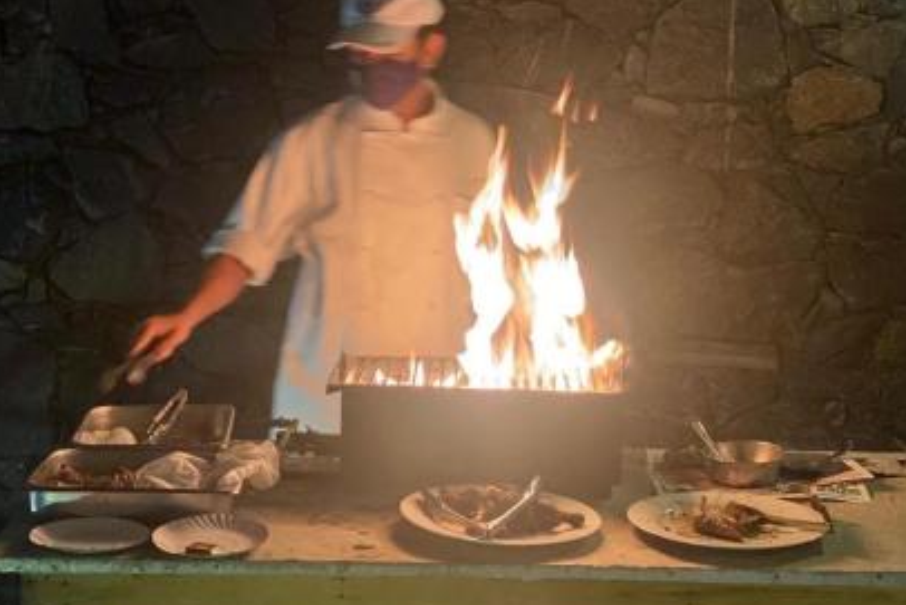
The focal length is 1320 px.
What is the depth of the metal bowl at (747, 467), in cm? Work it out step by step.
Opposite edges: (710, 463), (781, 463)
Physical size parallel to the image plane: about 19.3 cm
Size in pixels = 781 - 710 = 71 px
Distance from the camera = focal length * physical size / size in pixels = 1320 * 19.3 / 71 = 358.8 cm
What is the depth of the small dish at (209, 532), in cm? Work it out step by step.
Opposite edges: (151, 534), (267, 534)
Physical size parallel to the image plane: about 26.8 cm
Size in pixels = 267 - 151 = 116 px
Distance from the camera = focal length * physical size / size in pixels = 1320 * 26.8 / 116 = 305.0 cm
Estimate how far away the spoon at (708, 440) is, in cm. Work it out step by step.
Opposite edges: (691, 420), (724, 462)
Physical size parallel to the image plane: about 15.0 cm
Size in pixels = sqrt((724 - 691)^2 + (462 - 420)^2) = 53 px
Distance from the camera = focal length * physical size / size in pixels = 1320 * 15.0 / 53 = 373.6 cm
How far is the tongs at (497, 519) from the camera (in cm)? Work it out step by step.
Opposite edges: (424, 496), (541, 482)
Physical size parallel to the image plane: about 27.8 cm
Size in pixels = sqrt((541 - 424)^2 + (496 - 482)^2) = 118 px
Distance from the camera = focal length * physical size / size in pixels = 1320 * 27.8 / 118 = 311.0 cm
